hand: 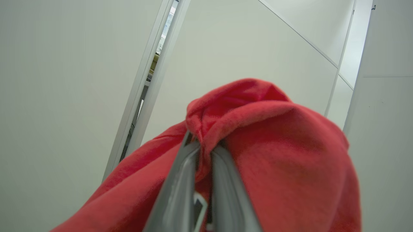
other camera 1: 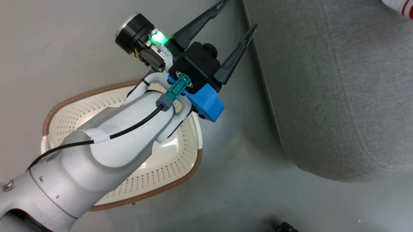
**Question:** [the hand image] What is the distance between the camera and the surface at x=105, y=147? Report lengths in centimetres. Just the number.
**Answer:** 48.8

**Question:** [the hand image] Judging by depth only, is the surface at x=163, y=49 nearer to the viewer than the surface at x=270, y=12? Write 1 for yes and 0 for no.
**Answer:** 1

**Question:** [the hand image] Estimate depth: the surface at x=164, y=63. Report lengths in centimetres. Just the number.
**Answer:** 53.2

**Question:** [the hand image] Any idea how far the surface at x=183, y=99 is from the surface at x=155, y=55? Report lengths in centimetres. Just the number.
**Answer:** 17.3

